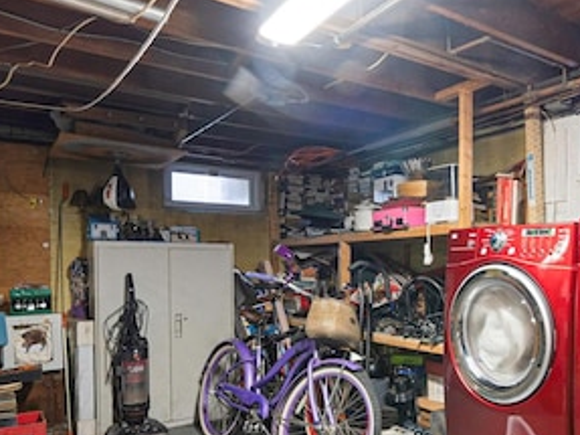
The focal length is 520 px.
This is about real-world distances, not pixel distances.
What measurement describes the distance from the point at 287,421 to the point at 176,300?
1994mm

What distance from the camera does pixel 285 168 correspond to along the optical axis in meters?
5.59

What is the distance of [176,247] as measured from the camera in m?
4.97

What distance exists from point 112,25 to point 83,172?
2420 millimetres

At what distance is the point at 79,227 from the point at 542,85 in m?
4.08

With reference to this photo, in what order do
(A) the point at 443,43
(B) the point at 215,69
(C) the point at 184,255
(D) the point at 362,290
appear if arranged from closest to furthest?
(A) the point at 443,43
(B) the point at 215,69
(D) the point at 362,290
(C) the point at 184,255

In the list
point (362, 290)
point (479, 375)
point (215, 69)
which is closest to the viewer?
point (479, 375)

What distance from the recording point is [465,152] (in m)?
3.13

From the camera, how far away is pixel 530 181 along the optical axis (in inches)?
121

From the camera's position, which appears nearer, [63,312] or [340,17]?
[340,17]

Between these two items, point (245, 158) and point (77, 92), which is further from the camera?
point (245, 158)

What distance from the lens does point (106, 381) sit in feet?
15.2

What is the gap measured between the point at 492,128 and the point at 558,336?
85.5 inches

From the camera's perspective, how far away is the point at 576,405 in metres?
1.78

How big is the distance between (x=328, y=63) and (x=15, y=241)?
3.26 metres

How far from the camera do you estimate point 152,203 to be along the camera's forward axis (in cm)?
543

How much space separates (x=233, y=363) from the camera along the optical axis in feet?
14.6

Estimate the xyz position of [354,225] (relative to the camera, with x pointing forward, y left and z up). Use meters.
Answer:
(4.35, -0.57, -0.08)

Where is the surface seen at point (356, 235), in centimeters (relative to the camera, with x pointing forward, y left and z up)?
(417, -57, -15)

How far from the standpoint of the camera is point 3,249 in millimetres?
4955

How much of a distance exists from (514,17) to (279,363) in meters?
2.55

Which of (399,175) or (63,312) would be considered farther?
(63,312)

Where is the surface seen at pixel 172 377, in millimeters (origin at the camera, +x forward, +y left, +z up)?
(4811, 944, -1411)
